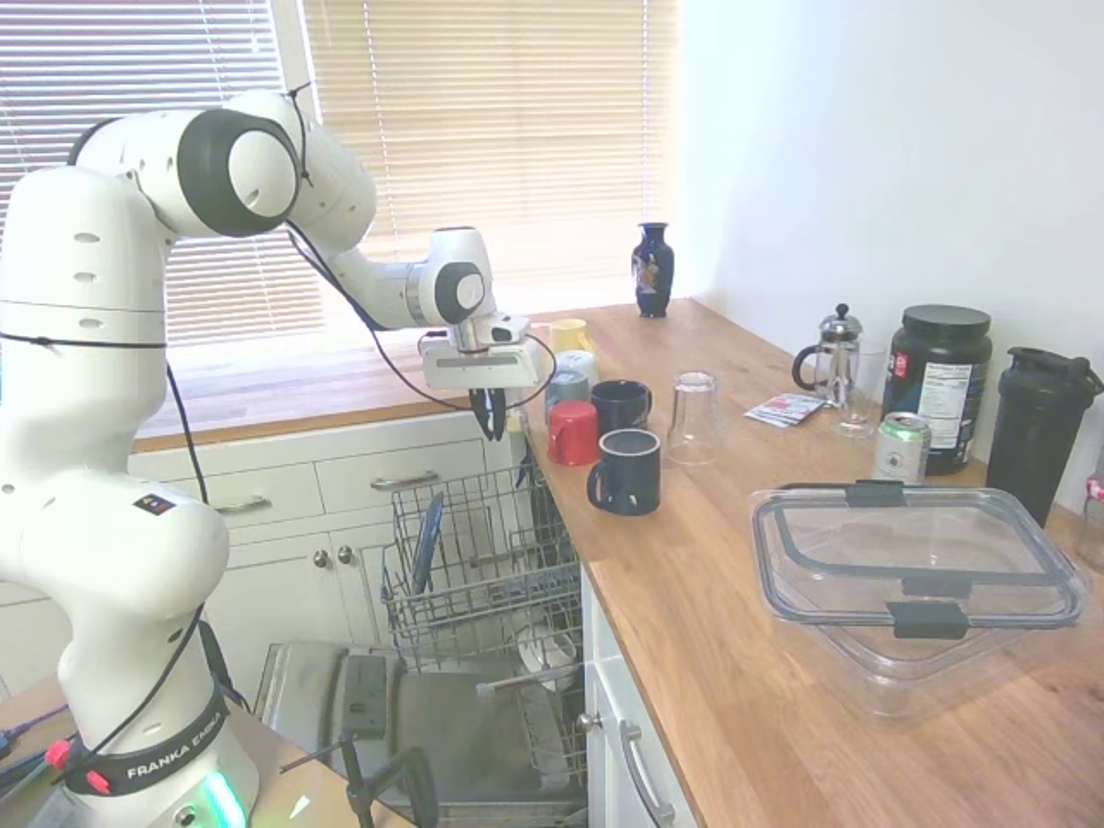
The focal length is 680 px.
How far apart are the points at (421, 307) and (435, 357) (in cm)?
17.6
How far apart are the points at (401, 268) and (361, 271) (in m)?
0.054
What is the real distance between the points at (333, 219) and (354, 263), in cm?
18.9
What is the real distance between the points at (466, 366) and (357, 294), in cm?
21.7
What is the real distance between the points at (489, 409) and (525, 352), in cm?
14.4
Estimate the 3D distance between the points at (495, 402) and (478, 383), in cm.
4.3
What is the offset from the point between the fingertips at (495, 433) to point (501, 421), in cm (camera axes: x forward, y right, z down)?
-1.6, 1.0, -2.1
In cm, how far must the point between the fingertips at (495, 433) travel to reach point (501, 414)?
4.0
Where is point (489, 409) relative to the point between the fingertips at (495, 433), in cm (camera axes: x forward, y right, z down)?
-1.4, -1.0, -4.1
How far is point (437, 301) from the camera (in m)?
0.914
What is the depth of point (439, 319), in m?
0.936
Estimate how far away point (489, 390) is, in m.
1.097
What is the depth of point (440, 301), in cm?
91.5
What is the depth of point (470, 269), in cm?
95.0
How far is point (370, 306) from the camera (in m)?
0.952
